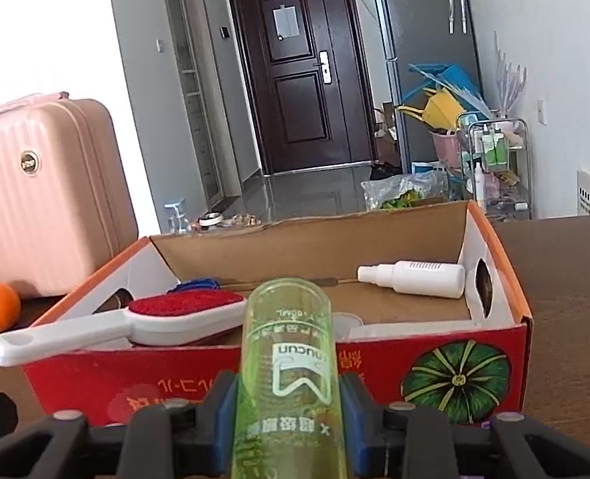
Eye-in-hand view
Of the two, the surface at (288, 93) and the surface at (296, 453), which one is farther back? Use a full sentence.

Comparing the surface at (288, 93) with the surface at (296, 453), the object at greater depth is the surface at (288, 93).

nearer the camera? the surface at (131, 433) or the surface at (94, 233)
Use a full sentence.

Between the surface at (131, 433) and the surface at (94, 233), the one closer to the camera is the surface at (131, 433).

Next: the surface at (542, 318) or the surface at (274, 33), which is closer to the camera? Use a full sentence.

Of the two, the surface at (542, 318) and the surface at (274, 33), the one nearest the camera is the surface at (542, 318).

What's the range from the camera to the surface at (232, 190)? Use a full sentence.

Seen from the camera, the surface at (232, 190) lies at a depth of 163.3 inches.

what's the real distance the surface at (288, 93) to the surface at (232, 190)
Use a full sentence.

Going straight from the surface at (288, 93) to the surface at (232, 190) covers 47.2 inches.

